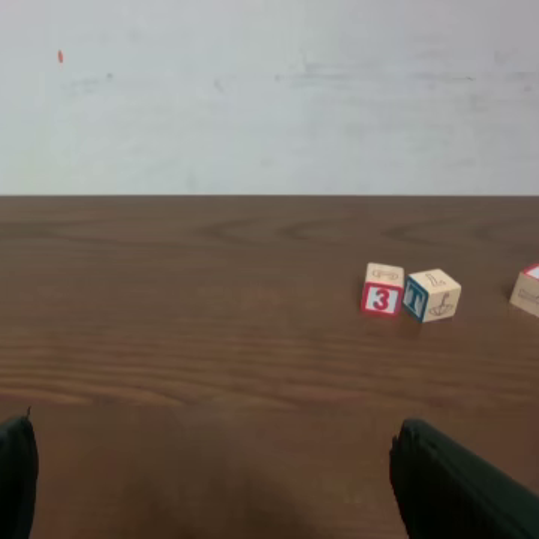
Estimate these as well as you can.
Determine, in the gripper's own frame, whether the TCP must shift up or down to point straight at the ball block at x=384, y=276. down
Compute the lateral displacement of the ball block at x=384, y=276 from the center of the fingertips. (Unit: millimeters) right: 135 mm
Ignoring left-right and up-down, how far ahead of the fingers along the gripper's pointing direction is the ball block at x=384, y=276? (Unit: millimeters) roughly 277 mm
